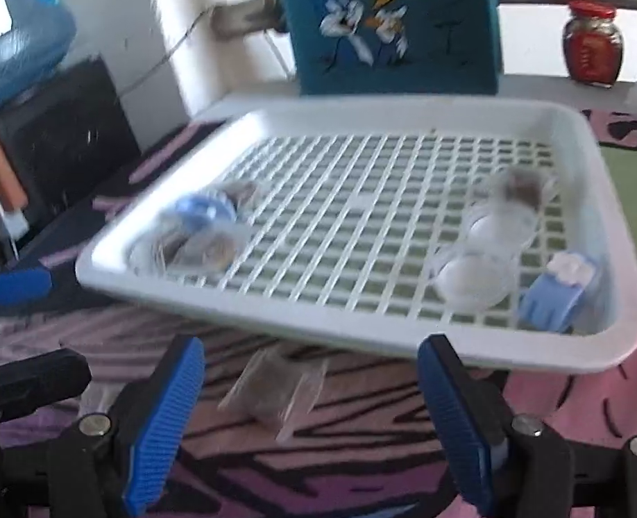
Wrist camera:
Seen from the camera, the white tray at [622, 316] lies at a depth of 13.6 centimeters.
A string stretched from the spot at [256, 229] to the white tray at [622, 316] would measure 22.0 centimeters.
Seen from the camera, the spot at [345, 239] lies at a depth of 25.2 centimeters.
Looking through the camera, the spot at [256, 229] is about 28.0 centimeters away.
